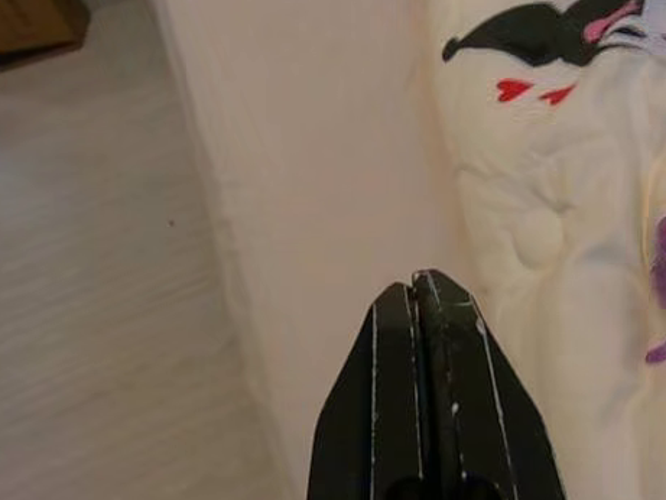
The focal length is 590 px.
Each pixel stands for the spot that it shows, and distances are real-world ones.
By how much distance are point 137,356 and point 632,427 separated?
0.847 metres

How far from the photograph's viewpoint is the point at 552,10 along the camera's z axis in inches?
16.46

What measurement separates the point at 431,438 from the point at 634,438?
0.233m

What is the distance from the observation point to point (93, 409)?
936 mm

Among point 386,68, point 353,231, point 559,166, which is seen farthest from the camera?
point 386,68

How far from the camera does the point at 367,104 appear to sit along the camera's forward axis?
20.20 inches

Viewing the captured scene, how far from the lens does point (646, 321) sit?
0.920ft

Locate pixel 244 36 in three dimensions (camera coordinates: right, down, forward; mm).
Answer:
(-92, -227, 624)

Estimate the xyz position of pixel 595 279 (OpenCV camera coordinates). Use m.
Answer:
(0.145, 0.017, 0.309)

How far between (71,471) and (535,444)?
970 mm

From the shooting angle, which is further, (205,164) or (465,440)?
(205,164)

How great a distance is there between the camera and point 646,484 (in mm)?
246

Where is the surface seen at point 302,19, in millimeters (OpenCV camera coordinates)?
(-30, -243, 612)

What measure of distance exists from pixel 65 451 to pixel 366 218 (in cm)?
71.0

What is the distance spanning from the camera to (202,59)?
2.051 ft

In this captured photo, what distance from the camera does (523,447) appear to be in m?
0.068

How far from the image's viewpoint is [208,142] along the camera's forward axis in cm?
56.3

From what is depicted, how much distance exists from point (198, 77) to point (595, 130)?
41.6 centimetres

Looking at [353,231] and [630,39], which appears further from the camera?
[353,231]

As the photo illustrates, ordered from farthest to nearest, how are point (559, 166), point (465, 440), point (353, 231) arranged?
point (353, 231), point (559, 166), point (465, 440)

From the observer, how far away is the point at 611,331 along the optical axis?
28.8cm

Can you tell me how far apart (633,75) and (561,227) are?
110 mm

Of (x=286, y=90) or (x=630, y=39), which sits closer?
(x=630, y=39)
